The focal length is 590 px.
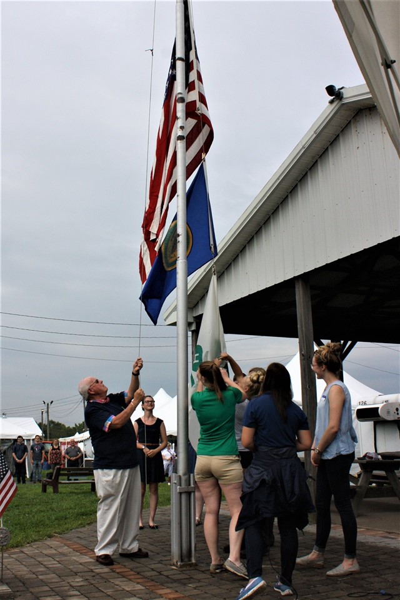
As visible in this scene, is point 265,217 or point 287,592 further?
point 265,217

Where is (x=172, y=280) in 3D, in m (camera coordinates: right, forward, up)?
(-0.32, 6.72, 0.22)

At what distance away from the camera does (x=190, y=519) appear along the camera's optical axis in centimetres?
565

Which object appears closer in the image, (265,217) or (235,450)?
(235,450)

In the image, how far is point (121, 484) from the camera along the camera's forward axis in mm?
5934

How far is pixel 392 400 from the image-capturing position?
1473 centimetres

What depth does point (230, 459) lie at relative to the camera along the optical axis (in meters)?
5.23

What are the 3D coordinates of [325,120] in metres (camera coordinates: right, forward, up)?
(1.71, 8.05, 2.46)

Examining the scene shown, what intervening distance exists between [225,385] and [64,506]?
25.5 feet

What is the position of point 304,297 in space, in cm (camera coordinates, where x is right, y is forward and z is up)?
(161, 903, 4)

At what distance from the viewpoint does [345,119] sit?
811cm

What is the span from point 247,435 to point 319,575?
1.61 m

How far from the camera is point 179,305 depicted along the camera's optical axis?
20.0 ft

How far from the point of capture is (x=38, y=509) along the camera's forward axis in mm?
11266

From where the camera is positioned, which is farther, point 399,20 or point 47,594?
point 47,594

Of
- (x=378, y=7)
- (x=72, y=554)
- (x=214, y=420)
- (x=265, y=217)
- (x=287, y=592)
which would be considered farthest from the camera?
(x=265, y=217)

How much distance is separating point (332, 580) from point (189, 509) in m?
1.47

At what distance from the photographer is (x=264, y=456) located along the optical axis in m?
4.43

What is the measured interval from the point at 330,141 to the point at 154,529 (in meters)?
5.97

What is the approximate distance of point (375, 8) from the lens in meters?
2.73

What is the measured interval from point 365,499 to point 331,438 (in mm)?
6988

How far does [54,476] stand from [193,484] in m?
11.3

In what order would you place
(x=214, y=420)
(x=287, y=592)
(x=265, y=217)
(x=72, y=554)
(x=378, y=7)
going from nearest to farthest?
(x=378, y=7), (x=287, y=592), (x=214, y=420), (x=72, y=554), (x=265, y=217)
